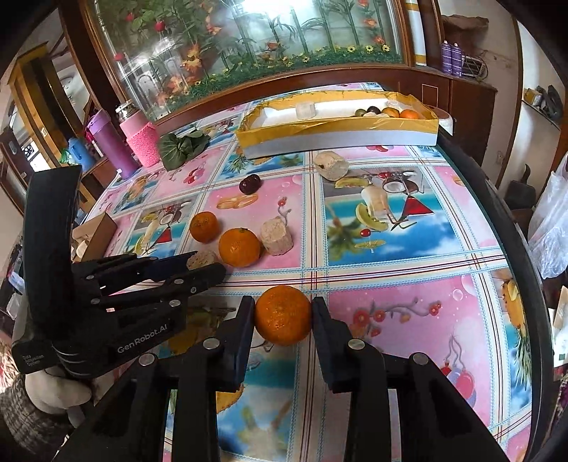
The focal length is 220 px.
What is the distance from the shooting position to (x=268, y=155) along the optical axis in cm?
29.9

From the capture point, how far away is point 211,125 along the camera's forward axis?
471mm

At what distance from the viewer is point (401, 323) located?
12.7 centimetres

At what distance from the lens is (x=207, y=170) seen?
33.2 cm

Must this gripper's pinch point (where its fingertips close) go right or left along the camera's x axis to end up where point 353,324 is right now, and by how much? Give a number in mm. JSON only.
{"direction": "right", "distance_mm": 49}

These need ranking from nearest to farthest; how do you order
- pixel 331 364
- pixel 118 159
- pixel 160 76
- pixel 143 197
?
pixel 331 364 < pixel 143 197 < pixel 118 159 < pixel 160 76

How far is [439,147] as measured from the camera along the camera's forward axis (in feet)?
0.756

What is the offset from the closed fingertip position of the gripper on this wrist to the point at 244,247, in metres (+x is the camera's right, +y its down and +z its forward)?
(-0.031, -0.035, 0.045)

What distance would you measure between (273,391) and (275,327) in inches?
2.35

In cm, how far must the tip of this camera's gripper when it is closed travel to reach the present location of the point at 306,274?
4.9

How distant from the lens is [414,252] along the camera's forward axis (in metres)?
0.156

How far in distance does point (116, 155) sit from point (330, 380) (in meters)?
0.666

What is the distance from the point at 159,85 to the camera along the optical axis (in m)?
0.983

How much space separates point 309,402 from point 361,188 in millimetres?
202

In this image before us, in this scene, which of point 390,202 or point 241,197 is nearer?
point 390,202

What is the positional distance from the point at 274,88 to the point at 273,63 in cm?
17.9

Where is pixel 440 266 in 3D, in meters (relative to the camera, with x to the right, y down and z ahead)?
(0.129, 0.017, 0.141)

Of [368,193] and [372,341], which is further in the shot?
[368,193]

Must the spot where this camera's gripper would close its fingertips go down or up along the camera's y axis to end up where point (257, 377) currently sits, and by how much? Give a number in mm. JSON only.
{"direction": "down", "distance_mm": 55}

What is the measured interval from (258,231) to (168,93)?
144.9 cm

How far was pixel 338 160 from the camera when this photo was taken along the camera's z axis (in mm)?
211

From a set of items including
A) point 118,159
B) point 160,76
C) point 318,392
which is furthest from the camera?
point 160,76

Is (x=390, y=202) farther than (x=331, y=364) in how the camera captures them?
Yes

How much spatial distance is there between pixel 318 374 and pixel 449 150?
12.34 inches

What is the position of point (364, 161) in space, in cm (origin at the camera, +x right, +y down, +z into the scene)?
(10.3, -10.3, 24.2)

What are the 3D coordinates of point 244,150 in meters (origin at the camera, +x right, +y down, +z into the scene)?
(-0.053, -0.138, 0.292)

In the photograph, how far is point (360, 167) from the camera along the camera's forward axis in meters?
0.236
